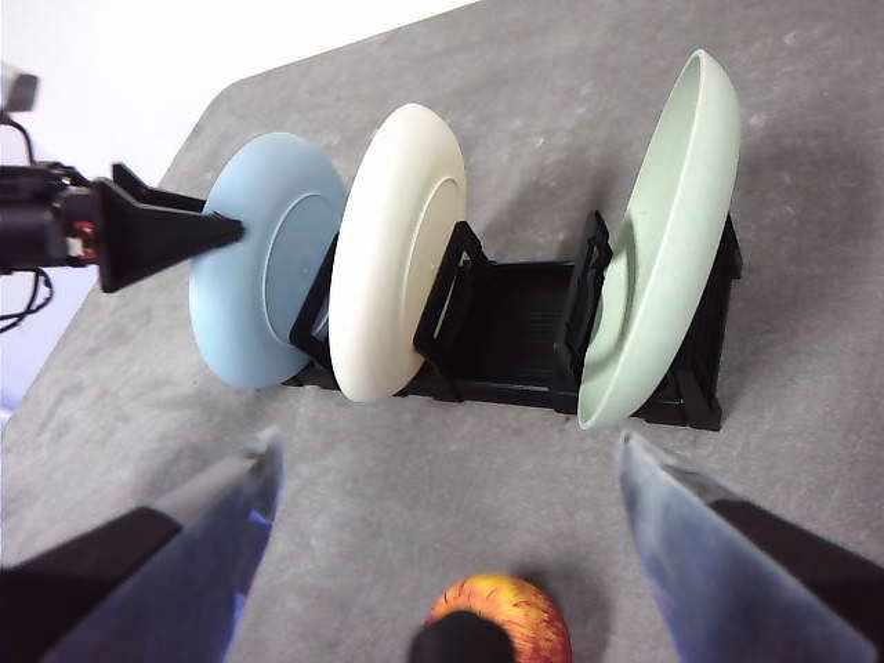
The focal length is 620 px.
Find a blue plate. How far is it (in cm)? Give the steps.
Pixel: (278, 185)
Edges: (234, 384), (291, 134)
Span in pixels = sqrt((291 - 234)^2 + (384 - 134)^2) = 256 px
Actual span: about 18.3 cm
Depth = focal length * actual span / span in pixels = 620 * 18.3 / 256 = 44.3 cm
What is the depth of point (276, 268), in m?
0.440
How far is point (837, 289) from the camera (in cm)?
36.6
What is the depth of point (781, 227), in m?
0.405
